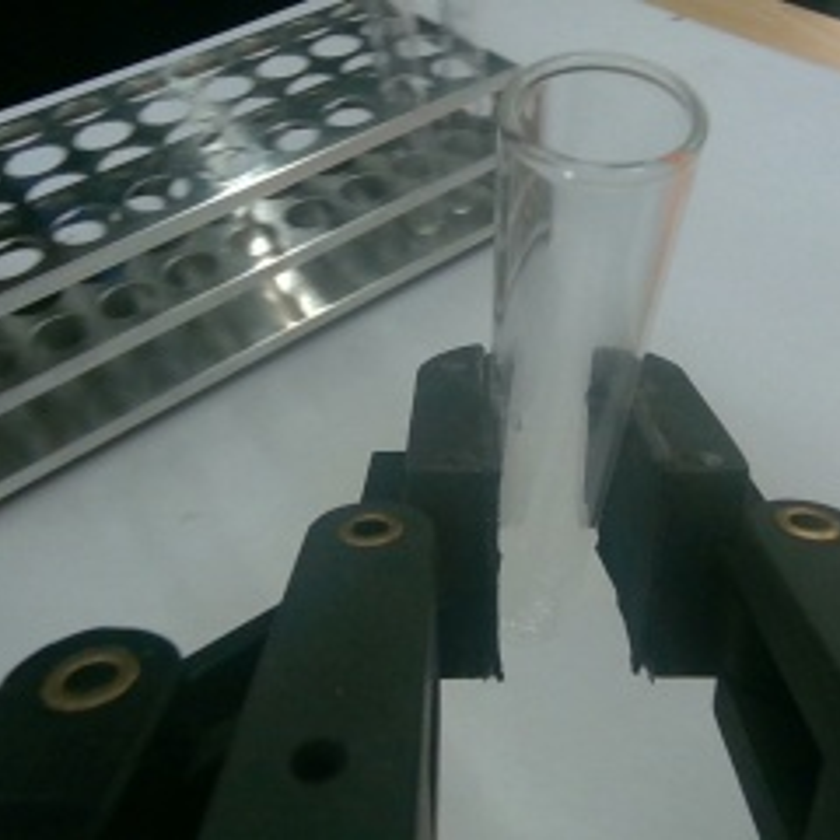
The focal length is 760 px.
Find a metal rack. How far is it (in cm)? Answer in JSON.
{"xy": [19, 288], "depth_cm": 21.1}
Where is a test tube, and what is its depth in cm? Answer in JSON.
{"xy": [600, 117], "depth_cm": 6.9}
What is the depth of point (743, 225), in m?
0.323
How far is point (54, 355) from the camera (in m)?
0.237
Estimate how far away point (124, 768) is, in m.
0.051
